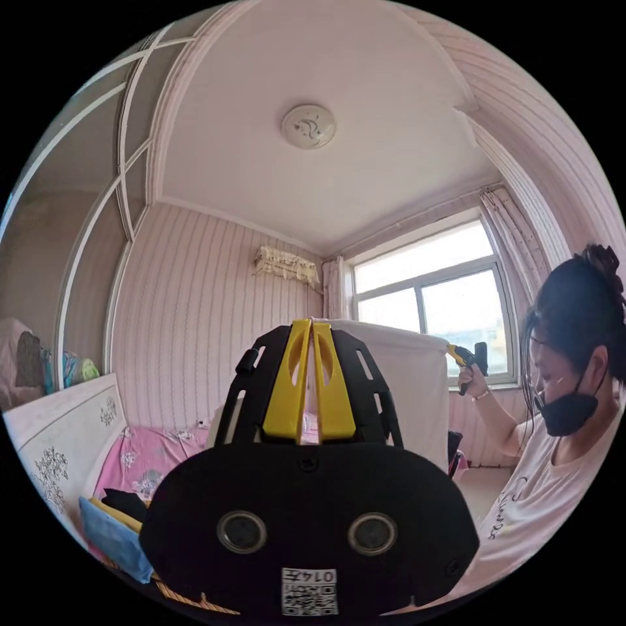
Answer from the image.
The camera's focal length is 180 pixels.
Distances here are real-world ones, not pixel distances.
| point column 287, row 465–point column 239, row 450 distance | 1.6 cm |
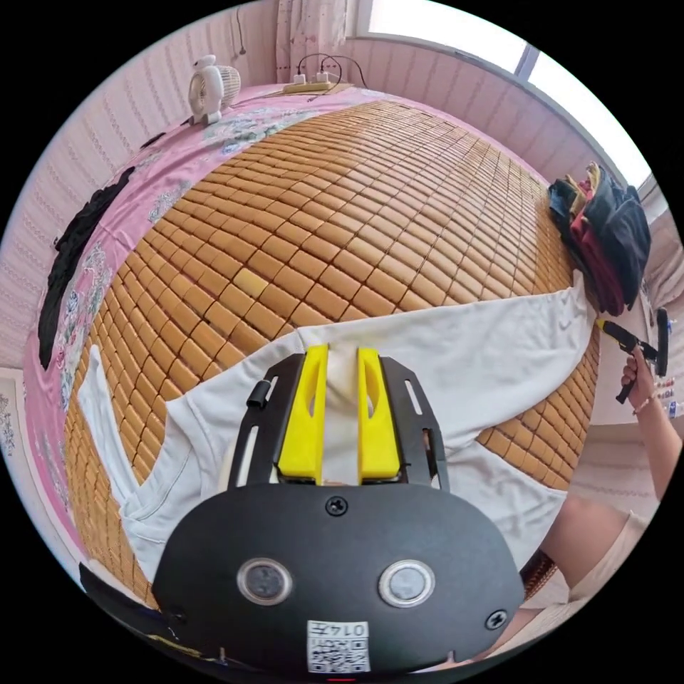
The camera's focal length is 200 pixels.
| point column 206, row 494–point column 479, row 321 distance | 38.6 cm |
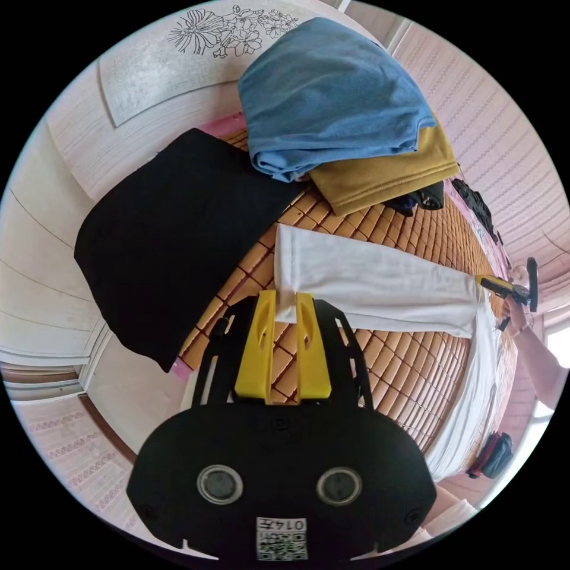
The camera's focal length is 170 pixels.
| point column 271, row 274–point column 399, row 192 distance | 24.0 cm |
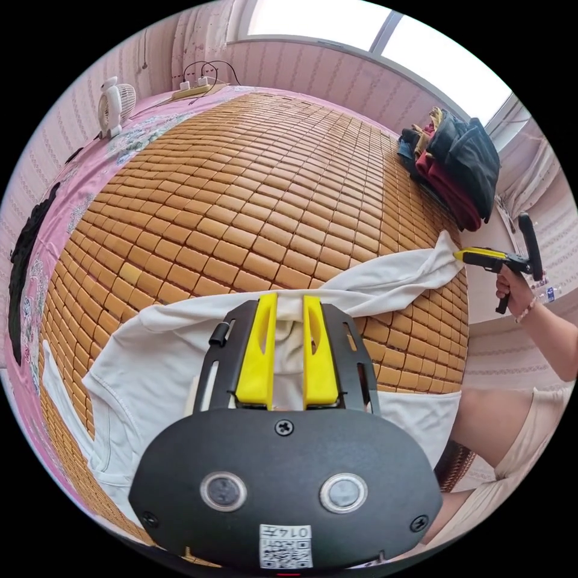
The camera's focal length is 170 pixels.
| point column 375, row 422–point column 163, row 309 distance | 22.3 cm |
